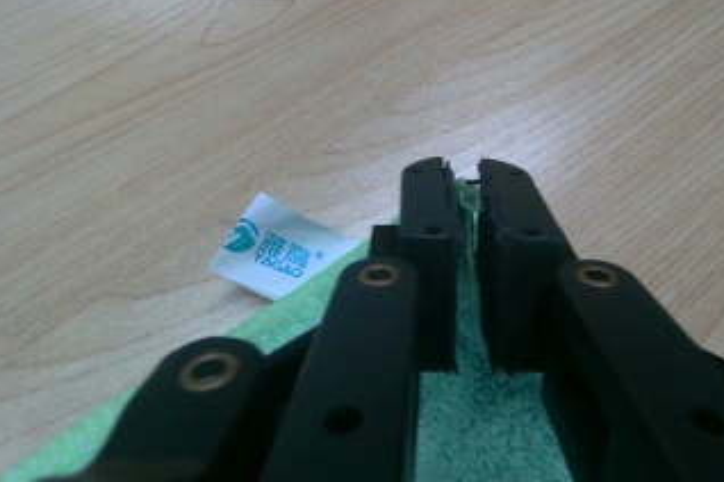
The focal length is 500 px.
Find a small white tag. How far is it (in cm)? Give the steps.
Position in the image: (278, 248)
Edges: (263, 295), (304, 216)
Size in the image = sqrt((304 - 263)^2 + (295 - 216)^2) = 89 px
Actual size ≈ 1.8 cm
Depth = focal length * actual size / size in the image = 500 * 1.8 / 89 = 10.1 cm
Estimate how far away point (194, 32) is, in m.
0.144
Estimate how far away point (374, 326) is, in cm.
6.5
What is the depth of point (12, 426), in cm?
10.2
